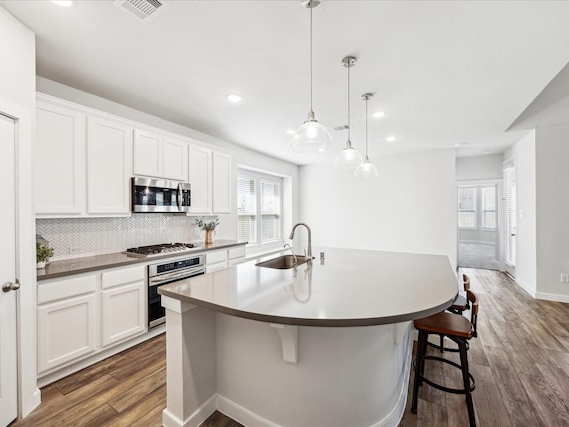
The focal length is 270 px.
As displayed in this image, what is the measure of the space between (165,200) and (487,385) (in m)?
3.62

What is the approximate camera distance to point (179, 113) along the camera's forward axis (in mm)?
3348

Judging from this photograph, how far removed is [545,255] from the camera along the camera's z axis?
4.35 m

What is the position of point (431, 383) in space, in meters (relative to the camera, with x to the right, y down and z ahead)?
(1.01, 1.17, 1.86)

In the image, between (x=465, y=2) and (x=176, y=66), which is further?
(x=176, y=66)

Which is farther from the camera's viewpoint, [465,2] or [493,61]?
[493,61]

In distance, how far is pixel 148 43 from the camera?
77.9 inches

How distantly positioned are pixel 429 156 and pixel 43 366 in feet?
20.9

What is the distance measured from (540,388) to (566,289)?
3.11 metres

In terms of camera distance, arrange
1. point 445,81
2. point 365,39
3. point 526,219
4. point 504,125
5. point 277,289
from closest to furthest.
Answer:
point 277,289 < point 365,39 < point 445,81 < point 504,125 < point 526,219

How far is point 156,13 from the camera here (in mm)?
1682

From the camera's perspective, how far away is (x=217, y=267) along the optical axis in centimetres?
366

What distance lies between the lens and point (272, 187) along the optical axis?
640cm

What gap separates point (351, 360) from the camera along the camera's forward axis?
152cm

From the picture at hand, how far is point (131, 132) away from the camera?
9.38 ft

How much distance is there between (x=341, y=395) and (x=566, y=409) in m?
1.77

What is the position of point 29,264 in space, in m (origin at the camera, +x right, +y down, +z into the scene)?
(-1.80, 0.36, 1.81)

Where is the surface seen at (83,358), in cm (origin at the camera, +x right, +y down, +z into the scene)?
(-175, 126, 225)

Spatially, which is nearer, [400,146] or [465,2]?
[465,2]

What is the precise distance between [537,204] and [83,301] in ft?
20.6

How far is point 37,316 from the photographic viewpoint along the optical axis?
76.6 inches

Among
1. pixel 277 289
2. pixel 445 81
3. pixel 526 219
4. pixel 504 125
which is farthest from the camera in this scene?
pixel 526 219

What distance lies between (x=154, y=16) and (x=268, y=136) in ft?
8.83
